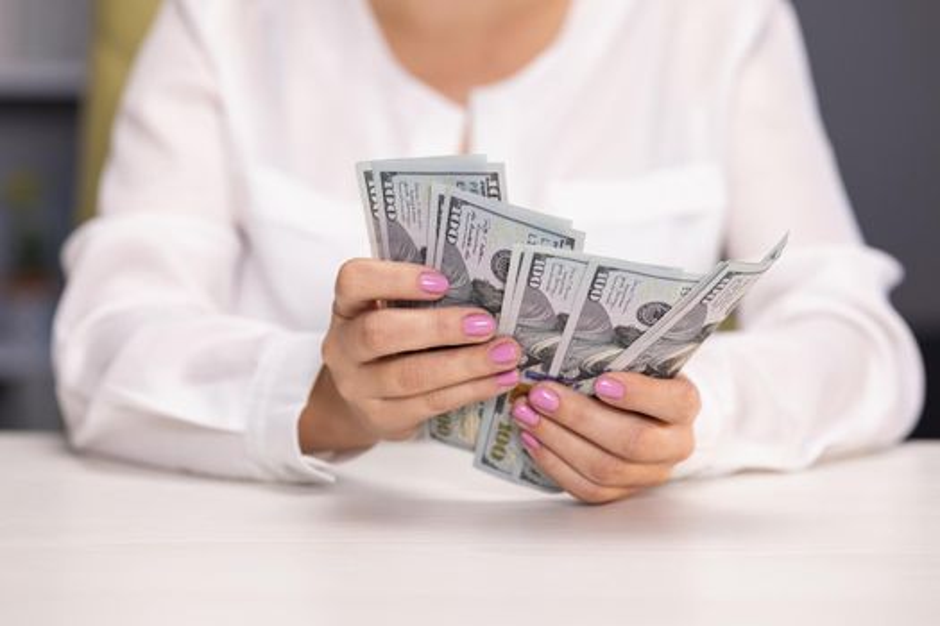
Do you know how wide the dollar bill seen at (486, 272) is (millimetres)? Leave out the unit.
68
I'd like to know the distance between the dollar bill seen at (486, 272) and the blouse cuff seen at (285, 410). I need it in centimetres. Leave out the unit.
21.5
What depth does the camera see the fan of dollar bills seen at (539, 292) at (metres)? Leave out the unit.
1.138
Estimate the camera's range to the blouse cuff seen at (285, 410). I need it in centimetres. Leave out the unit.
131.6
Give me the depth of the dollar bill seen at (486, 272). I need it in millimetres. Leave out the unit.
1144
